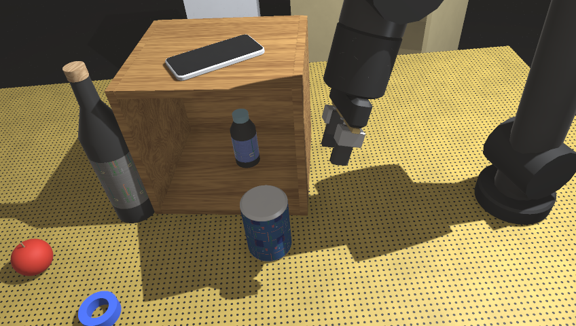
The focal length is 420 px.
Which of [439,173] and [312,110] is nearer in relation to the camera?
[439,173]

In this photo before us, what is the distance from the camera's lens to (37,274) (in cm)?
69.0

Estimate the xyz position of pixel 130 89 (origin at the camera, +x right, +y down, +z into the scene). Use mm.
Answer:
(-226, -106, 606)

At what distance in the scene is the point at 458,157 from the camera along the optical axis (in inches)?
33.37

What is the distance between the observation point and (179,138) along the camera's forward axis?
0.88 metres

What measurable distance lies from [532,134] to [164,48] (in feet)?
1.93

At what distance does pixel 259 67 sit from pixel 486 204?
45.2 centimetres

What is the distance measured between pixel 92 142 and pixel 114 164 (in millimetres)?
50

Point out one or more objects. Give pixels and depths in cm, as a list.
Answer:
- can [266,222]: 62.2 cm
- bottle [244,139]: 79.5 cm

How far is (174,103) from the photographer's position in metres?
0.85

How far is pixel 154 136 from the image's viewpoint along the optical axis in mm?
748

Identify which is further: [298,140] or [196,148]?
[196,148]

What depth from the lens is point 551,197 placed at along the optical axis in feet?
2.33

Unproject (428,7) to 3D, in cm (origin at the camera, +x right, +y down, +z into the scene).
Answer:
(14.2, -15.8, 42.7)

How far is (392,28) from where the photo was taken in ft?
1.44

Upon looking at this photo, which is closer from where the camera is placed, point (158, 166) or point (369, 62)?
point (369, 62)

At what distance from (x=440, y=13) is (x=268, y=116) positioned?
70.9cm

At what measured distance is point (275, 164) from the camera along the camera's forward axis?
846 mm
